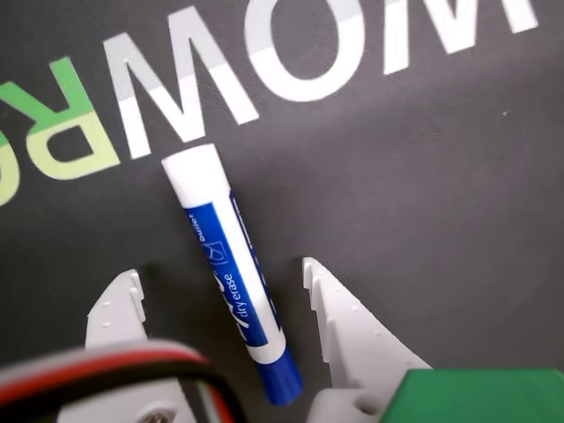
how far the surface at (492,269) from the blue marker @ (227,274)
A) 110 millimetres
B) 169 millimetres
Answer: A
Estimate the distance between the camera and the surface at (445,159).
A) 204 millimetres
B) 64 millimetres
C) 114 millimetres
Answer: C
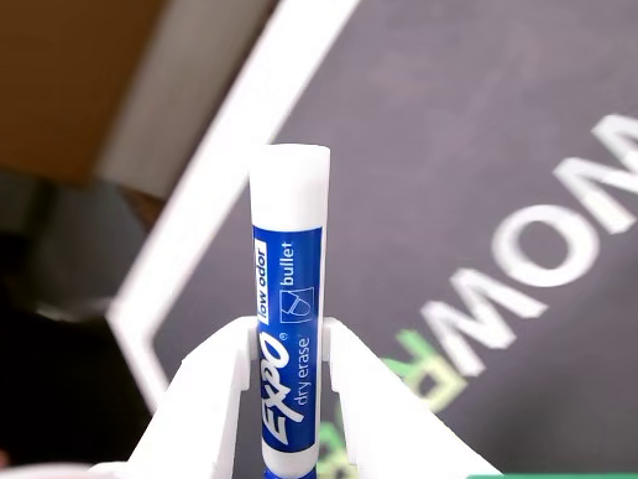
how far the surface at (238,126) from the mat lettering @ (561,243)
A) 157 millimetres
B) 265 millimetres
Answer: B
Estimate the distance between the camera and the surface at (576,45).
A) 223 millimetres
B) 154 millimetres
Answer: A
